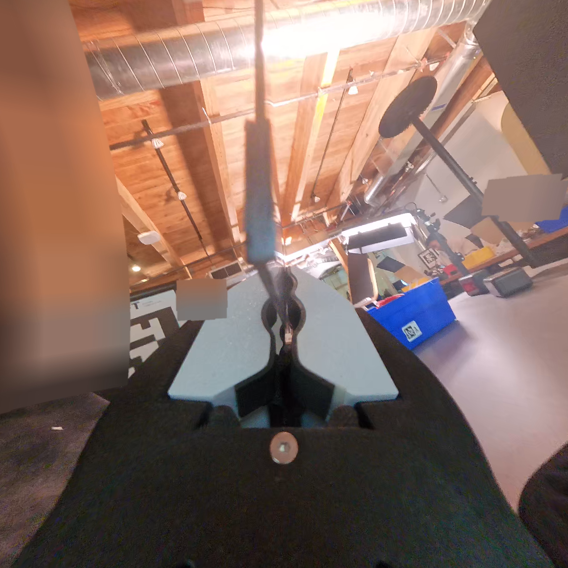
When the blue bin at [411, 310] and the round disc at [408, 104] are compared by camera distance, the farther is the round disc.
The z-distance from the camera to the spot at [112, 61] is 135cm.
From the round disc at [408, 104] to the blue bin at [411, 310] it is 176cm.
Behind the spot at [404, 272], at a greater camera distance, sits the spot at [197, 187], by 54cm.
Between the spot at [365, 395] and the spot at [421, 138], the one lying at greater depth is the spot at [421, 138].
The spot at [42, 499] lies at roughly 14cm from the camera.
